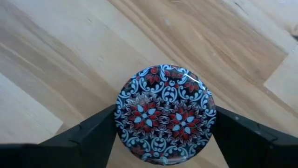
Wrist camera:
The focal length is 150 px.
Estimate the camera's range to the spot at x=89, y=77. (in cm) 13.2
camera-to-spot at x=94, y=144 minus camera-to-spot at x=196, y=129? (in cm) -2.1
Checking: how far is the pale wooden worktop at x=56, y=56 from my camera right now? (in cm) 13.2
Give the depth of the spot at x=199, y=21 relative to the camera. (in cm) 12.7
